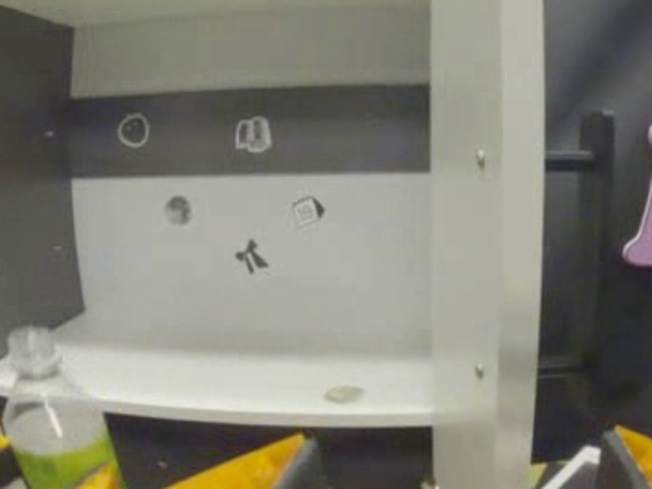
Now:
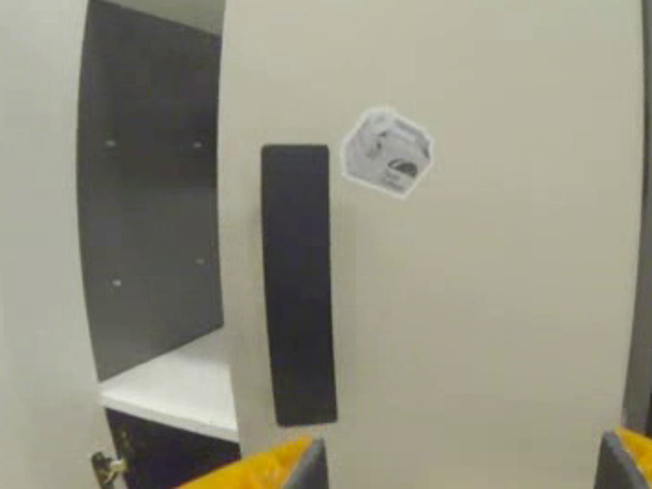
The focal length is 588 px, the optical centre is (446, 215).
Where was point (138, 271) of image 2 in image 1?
[2, 260]
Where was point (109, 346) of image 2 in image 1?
out of view
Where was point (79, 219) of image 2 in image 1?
out of view
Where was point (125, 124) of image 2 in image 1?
out of view
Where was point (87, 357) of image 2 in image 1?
out of view
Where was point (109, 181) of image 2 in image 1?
out of view
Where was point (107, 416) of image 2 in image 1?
out of view
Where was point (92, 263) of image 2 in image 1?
out of view
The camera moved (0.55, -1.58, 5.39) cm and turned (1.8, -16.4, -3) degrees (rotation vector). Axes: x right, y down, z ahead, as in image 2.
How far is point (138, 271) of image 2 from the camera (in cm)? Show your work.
Match in image 1: (2, 260)
Lens distortion: too large to triangulate
Depth by eye ≈ 55.0 cm
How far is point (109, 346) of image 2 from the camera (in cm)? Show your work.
Match in image 1: out of view, so can't triangulate
Depth by eye ≈ 49.8 cm
